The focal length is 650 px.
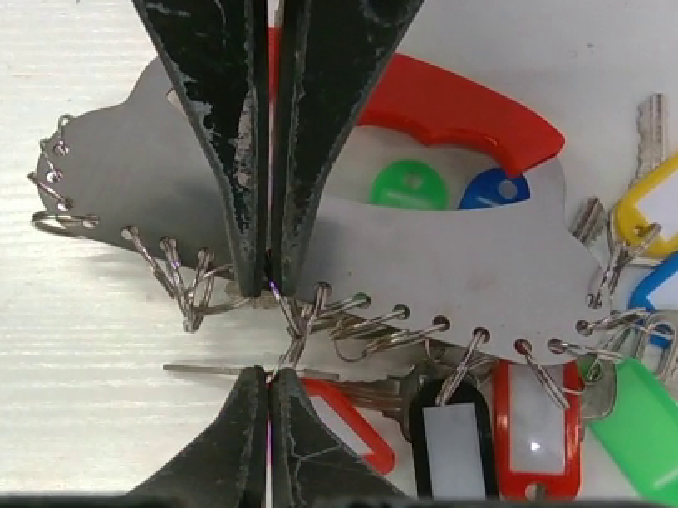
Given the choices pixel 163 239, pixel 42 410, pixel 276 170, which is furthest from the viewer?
pixel 42 410

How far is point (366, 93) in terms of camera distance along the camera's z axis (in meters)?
0.099

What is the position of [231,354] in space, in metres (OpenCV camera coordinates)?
(-0.031, 0.029, 0.185)

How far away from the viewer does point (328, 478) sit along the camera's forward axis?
8.1cm

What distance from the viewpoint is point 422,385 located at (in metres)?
0.178

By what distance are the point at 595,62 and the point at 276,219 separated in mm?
132

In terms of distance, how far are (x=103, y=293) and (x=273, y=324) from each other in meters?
0.051

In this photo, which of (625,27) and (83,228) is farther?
(625,27)

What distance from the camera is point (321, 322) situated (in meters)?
0.168

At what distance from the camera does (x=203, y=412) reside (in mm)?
181

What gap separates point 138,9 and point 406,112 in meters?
0.115

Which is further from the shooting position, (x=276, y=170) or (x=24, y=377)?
(x=24, y=377)

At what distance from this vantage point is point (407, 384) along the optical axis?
181mm

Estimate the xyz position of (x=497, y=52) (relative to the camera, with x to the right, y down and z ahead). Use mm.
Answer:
(48, -61, 207)

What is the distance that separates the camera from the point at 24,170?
19.3 cm

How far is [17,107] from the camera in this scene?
197mm

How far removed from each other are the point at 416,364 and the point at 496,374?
22 mm

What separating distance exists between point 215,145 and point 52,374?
112 millimetres

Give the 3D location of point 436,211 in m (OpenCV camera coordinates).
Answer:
(0.025, -0.011, 0.173)

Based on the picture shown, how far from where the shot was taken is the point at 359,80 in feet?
0.315

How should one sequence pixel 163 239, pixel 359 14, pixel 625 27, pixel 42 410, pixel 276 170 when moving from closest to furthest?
pixel 359 14 → pixel 276 170 → pixel 163 239 → pixel 42 410 → pixel 625 27

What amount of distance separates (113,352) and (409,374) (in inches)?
3.37

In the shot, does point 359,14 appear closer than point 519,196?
Yes
